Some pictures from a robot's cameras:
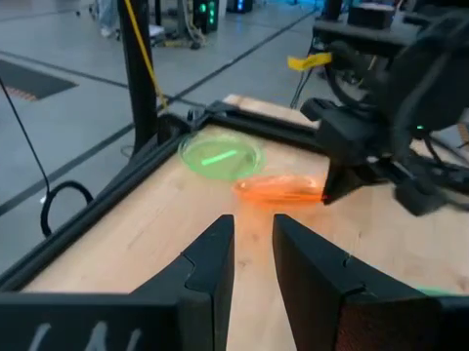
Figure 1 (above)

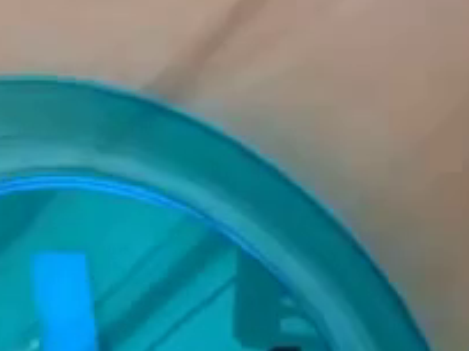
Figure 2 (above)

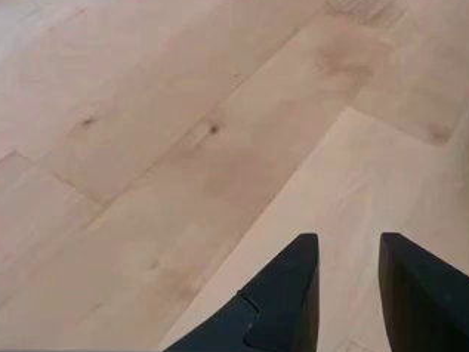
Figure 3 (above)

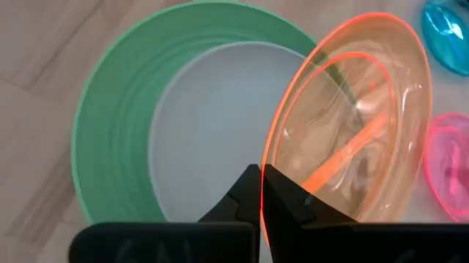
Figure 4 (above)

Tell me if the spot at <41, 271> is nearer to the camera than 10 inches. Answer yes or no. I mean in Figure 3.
Yes
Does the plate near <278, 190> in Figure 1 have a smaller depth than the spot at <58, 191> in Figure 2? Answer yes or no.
No
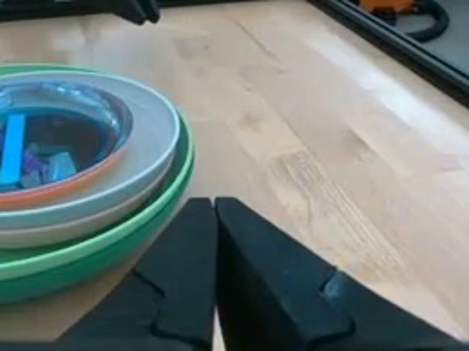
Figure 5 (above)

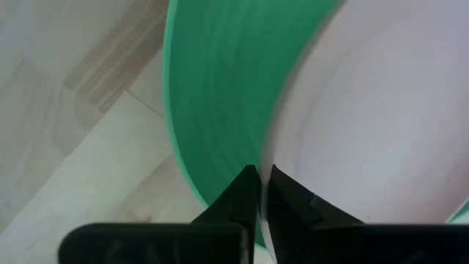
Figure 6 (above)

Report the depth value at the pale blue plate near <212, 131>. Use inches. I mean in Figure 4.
8.5 inches
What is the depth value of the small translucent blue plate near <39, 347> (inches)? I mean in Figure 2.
5.7 inches
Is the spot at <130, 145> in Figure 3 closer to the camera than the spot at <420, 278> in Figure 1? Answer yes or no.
Yes
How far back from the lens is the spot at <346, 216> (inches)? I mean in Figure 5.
13.6 inches
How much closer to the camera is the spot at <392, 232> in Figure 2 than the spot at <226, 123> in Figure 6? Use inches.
1.1 inches
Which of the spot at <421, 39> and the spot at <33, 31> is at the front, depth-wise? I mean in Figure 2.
The spot at <421, 39>
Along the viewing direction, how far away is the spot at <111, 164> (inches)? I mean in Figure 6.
6.5 inches
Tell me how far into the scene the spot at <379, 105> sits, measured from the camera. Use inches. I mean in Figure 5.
18.2 inches
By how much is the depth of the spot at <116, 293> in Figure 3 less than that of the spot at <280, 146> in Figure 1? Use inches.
18.3 inches
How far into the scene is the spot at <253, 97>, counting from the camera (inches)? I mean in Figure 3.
8.7 inches
